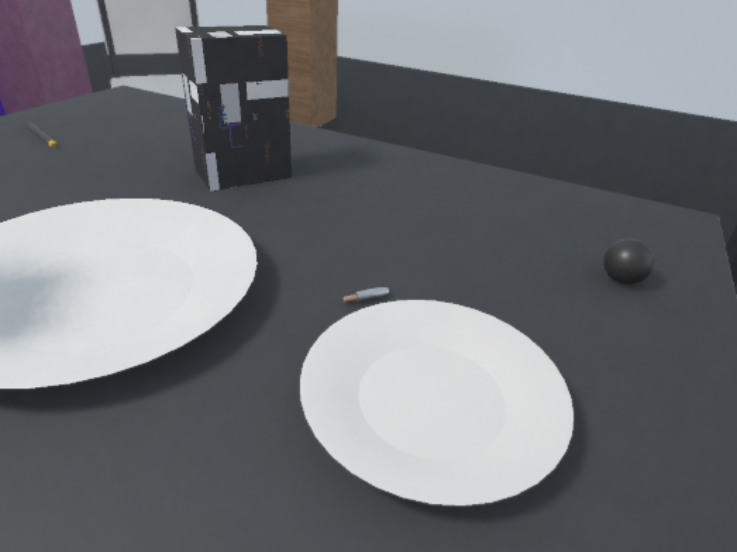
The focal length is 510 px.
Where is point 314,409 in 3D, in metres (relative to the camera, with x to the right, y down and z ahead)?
(-0.031, 0.076, 0.296)

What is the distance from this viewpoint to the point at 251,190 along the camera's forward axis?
567mm

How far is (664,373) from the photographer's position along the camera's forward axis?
35.9 centimetres

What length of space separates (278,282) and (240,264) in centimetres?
3.5

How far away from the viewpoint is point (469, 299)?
0.420 metres

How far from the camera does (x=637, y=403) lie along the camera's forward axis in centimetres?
33.4

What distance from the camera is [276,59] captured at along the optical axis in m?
0.522

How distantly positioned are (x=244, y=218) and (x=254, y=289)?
0.401ft

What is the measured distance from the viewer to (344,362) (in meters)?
0.337

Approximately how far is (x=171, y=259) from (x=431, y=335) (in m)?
0.232

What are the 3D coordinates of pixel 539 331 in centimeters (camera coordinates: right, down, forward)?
(13.0, 4.2, 39.0)

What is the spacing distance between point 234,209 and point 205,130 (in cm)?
8.5

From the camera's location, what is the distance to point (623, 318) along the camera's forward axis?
409 millimetres

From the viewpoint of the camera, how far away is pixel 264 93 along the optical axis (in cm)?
53.4

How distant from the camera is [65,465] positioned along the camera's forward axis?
0.909 feet

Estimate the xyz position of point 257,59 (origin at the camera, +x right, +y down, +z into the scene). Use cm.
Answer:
(-11.1, -21.6, 51.2)

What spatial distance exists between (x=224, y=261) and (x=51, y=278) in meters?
0.134

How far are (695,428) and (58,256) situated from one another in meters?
0.491
